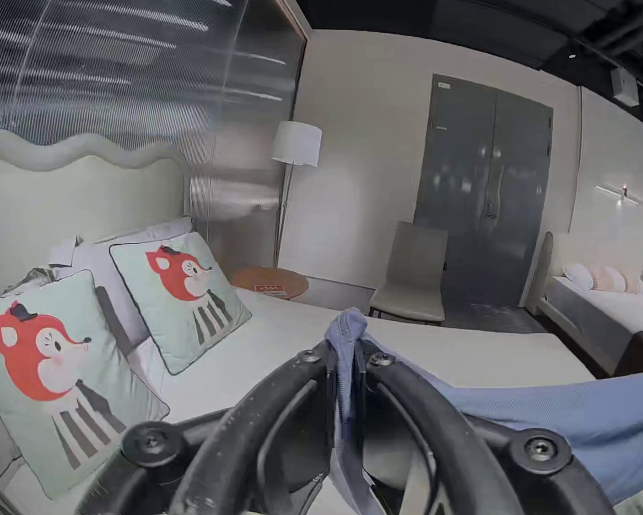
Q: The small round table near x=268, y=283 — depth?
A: 1.61 metres
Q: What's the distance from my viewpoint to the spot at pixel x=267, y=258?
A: 2.52 metres
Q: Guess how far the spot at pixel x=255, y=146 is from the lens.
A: 1.93 metres
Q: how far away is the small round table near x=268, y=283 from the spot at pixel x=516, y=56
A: 3.25 metres
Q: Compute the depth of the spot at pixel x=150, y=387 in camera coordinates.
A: 0.54 metres
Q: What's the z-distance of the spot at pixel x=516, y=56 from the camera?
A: 1.62 metres
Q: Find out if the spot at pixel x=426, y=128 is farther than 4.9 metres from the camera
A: No
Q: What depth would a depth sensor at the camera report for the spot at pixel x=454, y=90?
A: 1.99 metres
